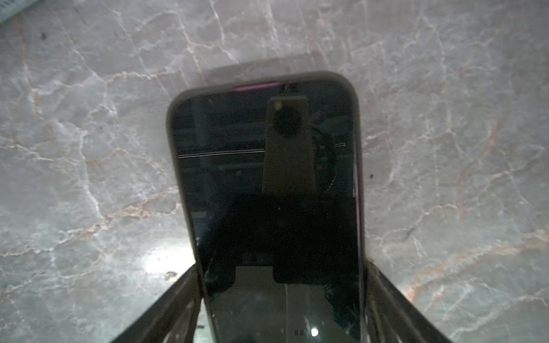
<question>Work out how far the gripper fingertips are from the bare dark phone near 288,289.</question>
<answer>0.3 inches from the fingertips.</answer>
